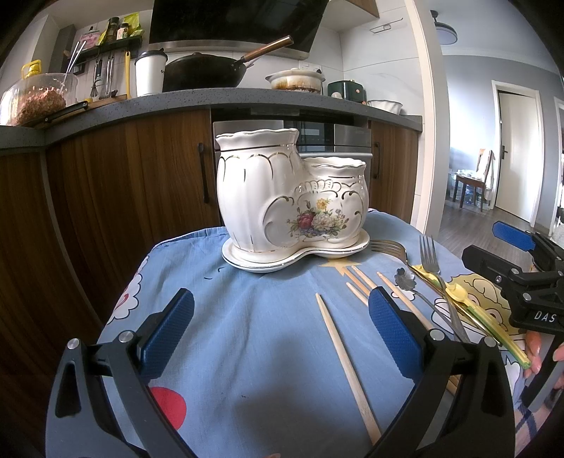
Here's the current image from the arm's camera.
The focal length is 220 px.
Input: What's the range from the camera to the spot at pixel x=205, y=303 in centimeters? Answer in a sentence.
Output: By my estimate, the spot at pixel x=205, y=303 is 18.8 centimetres from the camera.
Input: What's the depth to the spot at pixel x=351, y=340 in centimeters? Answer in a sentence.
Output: The camera depth at the spot at pixel x=351, y=340 is 14.8 centimetres.
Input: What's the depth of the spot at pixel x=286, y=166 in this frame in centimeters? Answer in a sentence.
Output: From where the picture was taken, the spot at pixel x=286, y=166 is about 19.1 centimetres away.
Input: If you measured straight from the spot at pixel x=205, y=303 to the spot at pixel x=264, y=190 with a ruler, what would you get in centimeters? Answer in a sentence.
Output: The vector from the spot at pixel x=205, y=303 to the spot at pixel x=264, y=190 has a length of 11.7 centimetres.
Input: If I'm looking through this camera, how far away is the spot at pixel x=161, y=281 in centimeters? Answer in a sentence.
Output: The z-distance from the camera to the spot at pixel x=161, y=281 is 21.2 centimetres.
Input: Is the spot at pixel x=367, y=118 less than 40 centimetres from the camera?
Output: No
